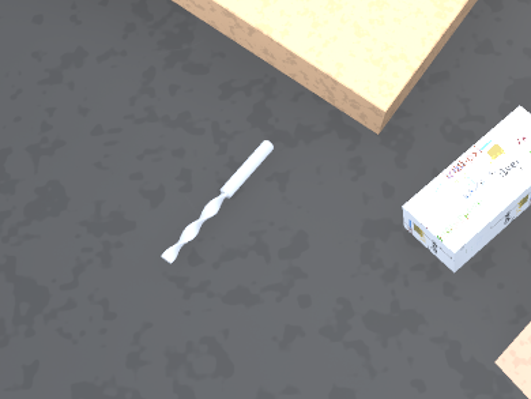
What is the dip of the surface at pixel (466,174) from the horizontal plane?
Approximately 0 degrees
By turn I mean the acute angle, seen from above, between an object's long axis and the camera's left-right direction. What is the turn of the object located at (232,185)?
Approximately 51 degrees
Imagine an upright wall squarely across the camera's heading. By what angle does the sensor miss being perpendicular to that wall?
Approximately 30 degrees
